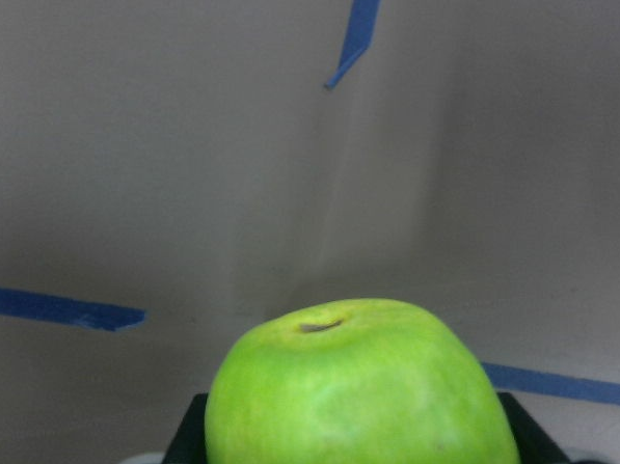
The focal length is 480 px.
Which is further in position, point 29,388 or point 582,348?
point 582,348

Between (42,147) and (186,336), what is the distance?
3.34 inches

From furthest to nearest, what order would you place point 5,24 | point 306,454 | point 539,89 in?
point 539,89, point 5,24, point 306,454

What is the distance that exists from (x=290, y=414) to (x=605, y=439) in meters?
0.17

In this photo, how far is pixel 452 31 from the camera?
18.0 cm

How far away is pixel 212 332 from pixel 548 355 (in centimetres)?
14.1

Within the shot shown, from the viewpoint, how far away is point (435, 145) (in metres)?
0.18

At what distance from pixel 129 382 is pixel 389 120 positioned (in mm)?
140

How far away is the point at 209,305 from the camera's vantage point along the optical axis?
0.18 meters

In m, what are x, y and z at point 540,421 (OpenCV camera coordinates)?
(0.100, 0.082, 0.206)

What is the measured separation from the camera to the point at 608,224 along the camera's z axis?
0.20 m

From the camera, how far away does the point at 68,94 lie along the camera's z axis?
167 millimetres

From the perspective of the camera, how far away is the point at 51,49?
16.5 cm

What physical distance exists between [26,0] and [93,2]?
0.02 meters

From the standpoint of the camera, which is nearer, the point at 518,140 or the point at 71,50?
the point at 71,50

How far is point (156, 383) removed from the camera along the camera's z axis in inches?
7.25

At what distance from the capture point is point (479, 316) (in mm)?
196

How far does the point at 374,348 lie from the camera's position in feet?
0.46

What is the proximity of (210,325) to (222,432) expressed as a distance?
5.6 cm

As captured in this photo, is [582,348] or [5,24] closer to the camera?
[5,24]

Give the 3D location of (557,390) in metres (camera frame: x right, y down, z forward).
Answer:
(0.106, 0.068, 0.205)

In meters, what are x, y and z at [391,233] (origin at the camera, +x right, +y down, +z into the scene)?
(0.032, 0.000, 0.187)

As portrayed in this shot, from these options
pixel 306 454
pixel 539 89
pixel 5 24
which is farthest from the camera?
pixel 539 89
